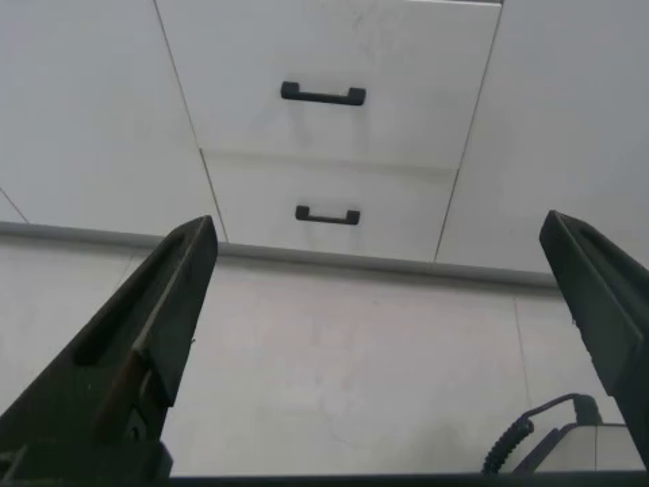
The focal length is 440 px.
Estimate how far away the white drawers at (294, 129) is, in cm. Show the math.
Actual size ≈ 36.2 cm
Opposite edges: (196, 129), (467, 129)
Size in the image = 467 - 196 = 271 px
Distance = focal length * actual size / size in the image = 440 * 36.2 / 271 = 58.8 cm
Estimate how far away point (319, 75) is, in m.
0.526
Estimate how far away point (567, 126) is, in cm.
54.9
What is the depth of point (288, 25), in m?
0.486
